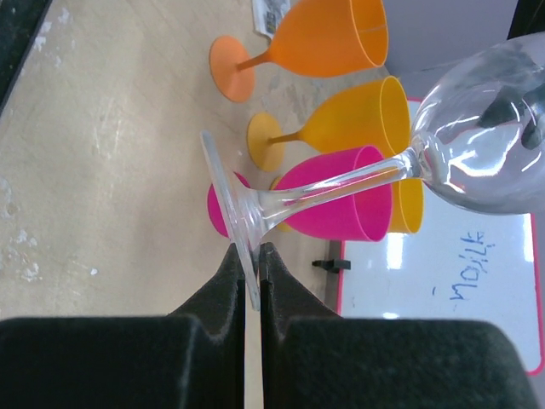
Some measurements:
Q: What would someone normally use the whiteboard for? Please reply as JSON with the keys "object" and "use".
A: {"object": "whiteboard", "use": "writing or drawing notes that can be wiped off"}
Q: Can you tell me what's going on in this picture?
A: A black gripper is at the base of a clear stemmed glass, with colorful plastic goblets and a small whiteboard on the surface behind it.
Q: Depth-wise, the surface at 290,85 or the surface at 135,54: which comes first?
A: the surface at 135,54
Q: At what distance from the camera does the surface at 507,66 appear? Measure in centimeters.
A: 14.7 cm
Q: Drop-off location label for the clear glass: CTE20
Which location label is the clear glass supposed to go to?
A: It should go to CTE20.
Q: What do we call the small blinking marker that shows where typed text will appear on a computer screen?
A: The cursor
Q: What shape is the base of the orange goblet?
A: The base of the orange goblet is a round, flat disc.
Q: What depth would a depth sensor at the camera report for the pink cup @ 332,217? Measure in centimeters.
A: 30.1 cm
